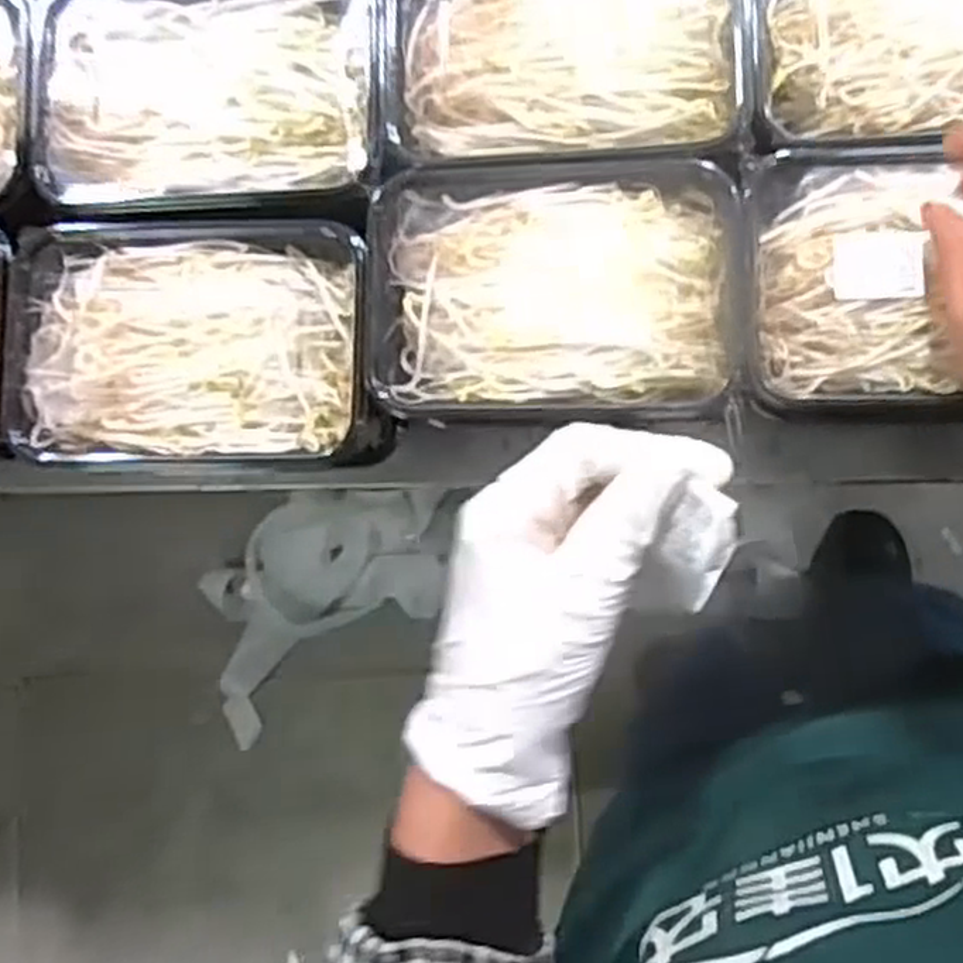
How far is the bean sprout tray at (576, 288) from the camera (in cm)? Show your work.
Edge pixels: (370, 288), (738, 288)
True size ≈ 18.1 cm
Apparent size = 738 − 370 = 368 px
Focal length ≈ 1020 px
Depth = focal length × true size ÷ apparent size = 1020 × 18.1 ÷ 368 = 50.2 cm
